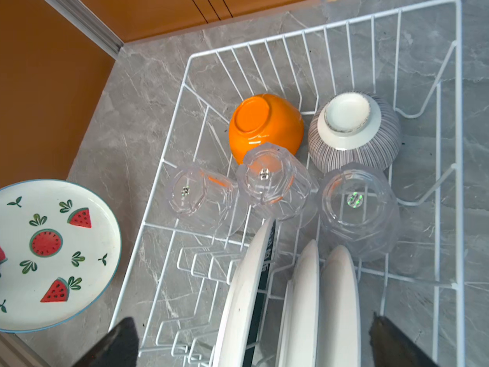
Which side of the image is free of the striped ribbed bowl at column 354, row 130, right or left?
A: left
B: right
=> A
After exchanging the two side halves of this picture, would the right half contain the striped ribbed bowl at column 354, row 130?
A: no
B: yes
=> A
